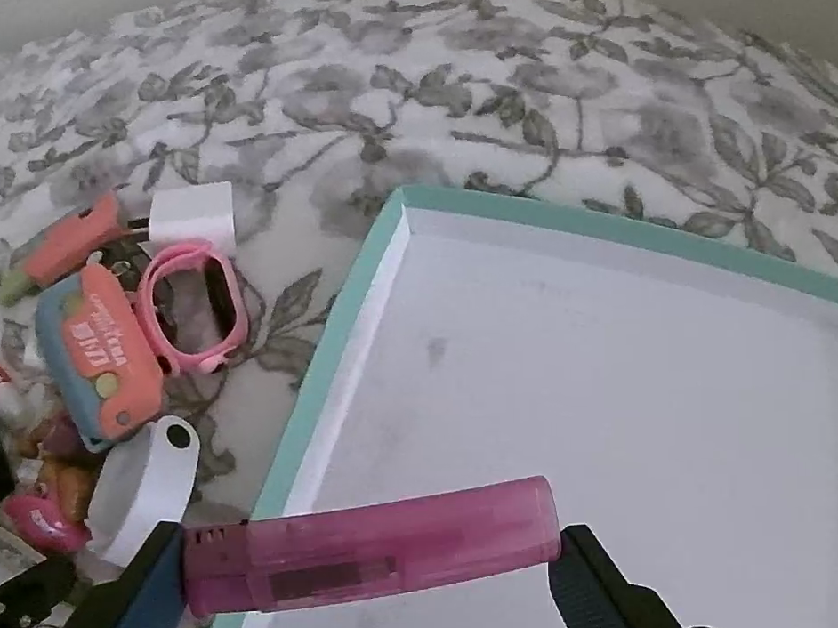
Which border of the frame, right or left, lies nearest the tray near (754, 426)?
right

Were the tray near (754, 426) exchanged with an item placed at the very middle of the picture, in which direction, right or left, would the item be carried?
right

